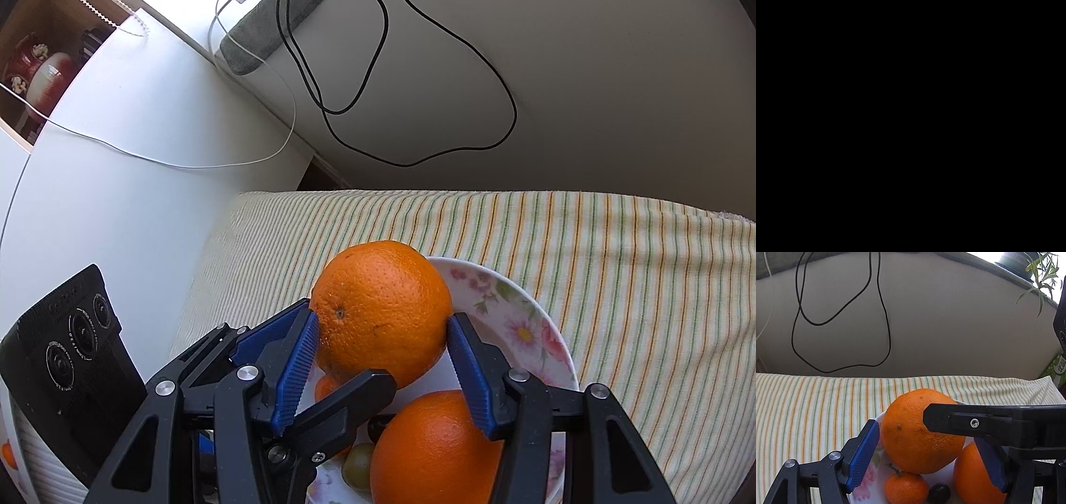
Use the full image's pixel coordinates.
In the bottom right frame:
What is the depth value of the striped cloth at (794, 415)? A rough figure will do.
16 centimetres
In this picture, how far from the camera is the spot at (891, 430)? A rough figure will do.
12 centimetres
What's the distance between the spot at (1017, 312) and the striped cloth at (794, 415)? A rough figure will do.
55 centimetres
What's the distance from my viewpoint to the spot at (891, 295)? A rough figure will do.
32 centimetres
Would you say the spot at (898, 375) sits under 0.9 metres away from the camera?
yes
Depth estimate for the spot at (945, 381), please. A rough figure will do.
25 centimetres
